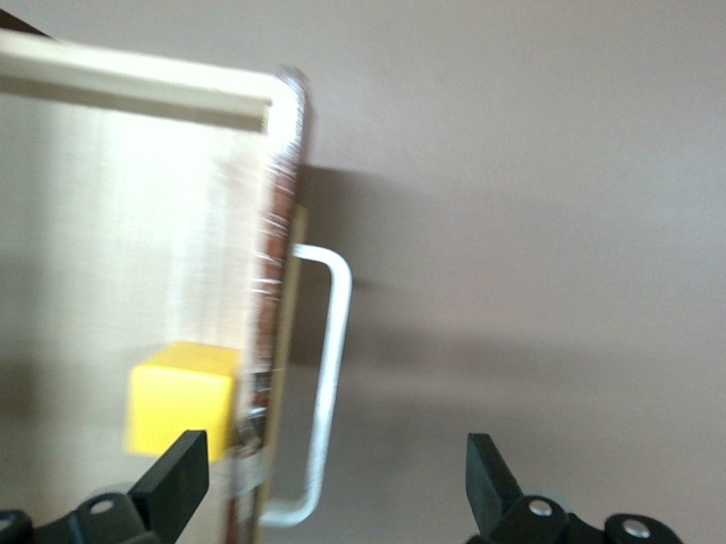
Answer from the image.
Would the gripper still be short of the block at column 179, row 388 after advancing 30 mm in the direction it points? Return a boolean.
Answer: True
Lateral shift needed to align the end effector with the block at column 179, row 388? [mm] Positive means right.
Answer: -87
